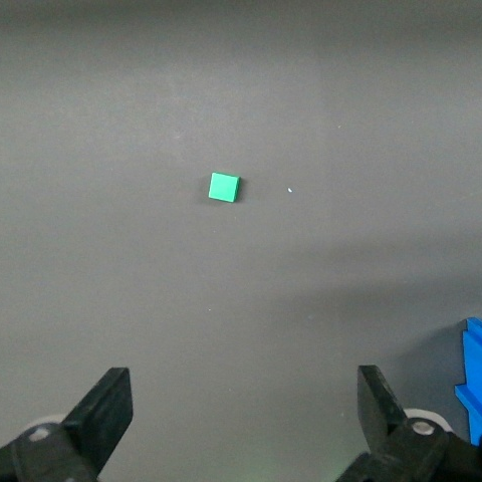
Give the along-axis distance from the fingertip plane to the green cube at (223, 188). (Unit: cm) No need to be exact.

40 centimeters

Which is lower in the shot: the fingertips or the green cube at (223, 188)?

the fingertips

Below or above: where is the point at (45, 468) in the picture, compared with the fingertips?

below

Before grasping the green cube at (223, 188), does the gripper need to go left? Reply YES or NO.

YES

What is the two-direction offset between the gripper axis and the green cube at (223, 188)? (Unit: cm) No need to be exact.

left 6 centimeters, then up 11 centimeters

